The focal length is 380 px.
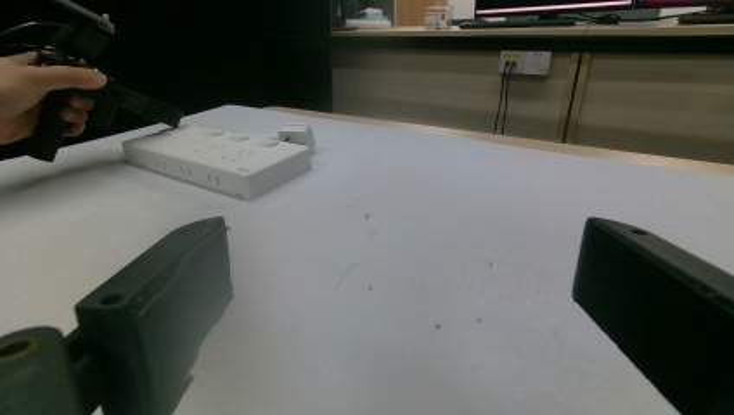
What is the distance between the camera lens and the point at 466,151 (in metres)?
0.421

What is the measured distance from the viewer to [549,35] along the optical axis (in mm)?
1284

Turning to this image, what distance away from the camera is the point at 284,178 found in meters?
0.361

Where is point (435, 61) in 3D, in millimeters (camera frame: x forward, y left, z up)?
(1566, -288, 608)

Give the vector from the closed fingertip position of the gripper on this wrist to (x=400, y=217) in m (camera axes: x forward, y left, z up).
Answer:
(0.183, -0.018, -0.001)

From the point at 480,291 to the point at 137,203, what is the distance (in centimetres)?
29.9

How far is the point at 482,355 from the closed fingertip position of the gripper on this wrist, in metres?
0.099

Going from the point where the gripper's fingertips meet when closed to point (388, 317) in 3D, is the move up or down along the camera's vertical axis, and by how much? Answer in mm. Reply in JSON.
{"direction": "down", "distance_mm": 52}

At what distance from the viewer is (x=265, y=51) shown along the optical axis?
1.163 meters

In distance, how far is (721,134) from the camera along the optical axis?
45.82 inches

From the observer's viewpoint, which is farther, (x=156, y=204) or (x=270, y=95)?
(x=270, y=95)

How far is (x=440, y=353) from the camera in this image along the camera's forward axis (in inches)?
6.96

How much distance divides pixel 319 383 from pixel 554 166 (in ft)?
1.037

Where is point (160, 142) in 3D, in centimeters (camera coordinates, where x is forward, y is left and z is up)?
(41.5, 22.8, 7.1)

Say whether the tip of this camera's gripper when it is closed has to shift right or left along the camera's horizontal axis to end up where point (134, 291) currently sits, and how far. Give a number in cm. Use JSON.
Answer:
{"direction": "left", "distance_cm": 4.5}

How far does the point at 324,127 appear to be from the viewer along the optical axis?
0.533 meters

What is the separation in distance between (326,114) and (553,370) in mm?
580

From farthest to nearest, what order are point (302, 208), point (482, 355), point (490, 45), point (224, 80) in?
1. point (490, 45)
2. point (224, 80)
3. point (302, 208)
4. point (482, 355)

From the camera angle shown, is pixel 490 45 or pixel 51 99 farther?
pixel 490 45

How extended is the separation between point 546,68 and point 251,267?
1.414 m

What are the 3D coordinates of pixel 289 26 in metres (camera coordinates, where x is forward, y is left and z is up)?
(1.235, 0.252, 0.594)

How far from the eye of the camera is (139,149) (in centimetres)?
40.3

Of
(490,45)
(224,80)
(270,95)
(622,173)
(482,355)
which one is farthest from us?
(490,45)

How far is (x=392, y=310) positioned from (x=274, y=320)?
6.3 cm

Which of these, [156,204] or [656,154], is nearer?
[156,204]

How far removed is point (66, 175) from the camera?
15.78 inches

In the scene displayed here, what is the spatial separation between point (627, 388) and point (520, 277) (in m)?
0.078
